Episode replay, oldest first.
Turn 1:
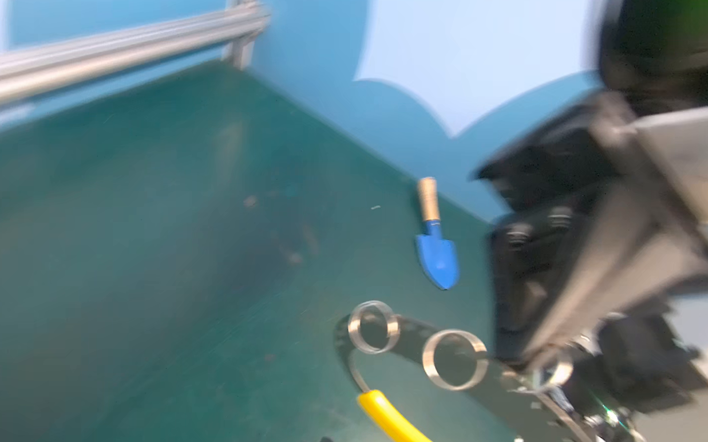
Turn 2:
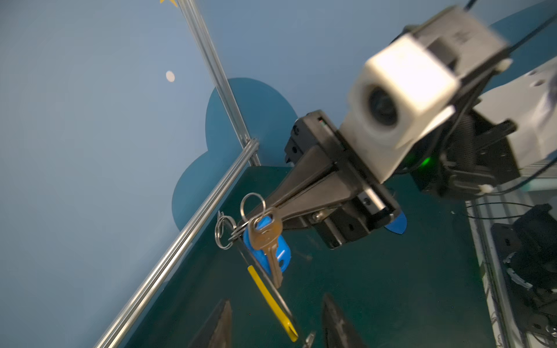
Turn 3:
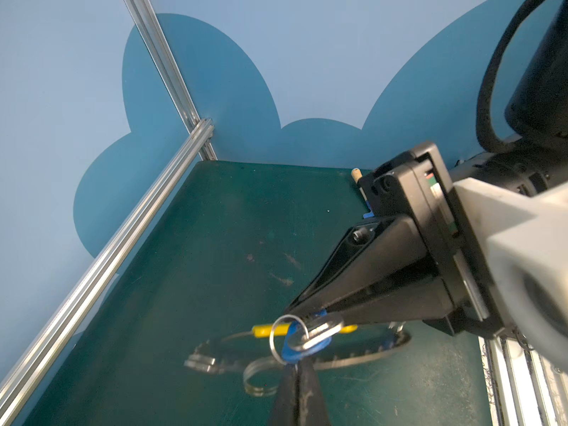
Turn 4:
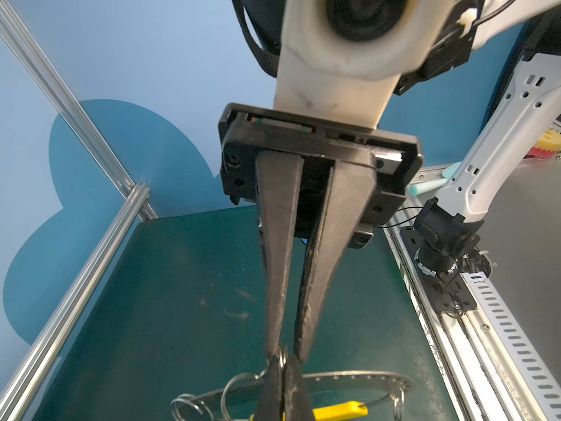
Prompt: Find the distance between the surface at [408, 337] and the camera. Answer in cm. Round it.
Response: 40 centimeters.

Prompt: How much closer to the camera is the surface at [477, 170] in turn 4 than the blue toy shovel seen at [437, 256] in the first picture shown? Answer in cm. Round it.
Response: 19 centimeters.

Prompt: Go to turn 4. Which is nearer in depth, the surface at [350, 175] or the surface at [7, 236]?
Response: The surface at [350, 175].

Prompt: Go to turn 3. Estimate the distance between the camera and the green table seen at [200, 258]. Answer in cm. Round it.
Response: 54 centimeters.

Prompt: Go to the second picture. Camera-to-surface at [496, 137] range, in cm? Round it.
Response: 17 centimeters.

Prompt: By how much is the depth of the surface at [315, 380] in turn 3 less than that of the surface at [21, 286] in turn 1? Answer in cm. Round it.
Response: 19 centimeters.

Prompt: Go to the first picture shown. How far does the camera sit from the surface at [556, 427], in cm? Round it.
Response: 13 centimeters.

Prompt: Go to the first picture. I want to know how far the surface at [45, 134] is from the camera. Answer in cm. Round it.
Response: 39 centimeters.

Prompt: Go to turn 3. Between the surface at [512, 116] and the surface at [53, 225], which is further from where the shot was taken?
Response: The surface at [53, 225].

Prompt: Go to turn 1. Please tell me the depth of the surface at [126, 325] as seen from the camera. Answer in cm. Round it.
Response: 28 centimeters.

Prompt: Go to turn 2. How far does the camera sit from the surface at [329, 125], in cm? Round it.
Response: 15 centimeters.

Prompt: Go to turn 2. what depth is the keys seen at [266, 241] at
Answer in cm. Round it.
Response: 11 centimeters.

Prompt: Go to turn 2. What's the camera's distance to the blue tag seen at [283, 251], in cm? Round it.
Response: 13 centimeters.

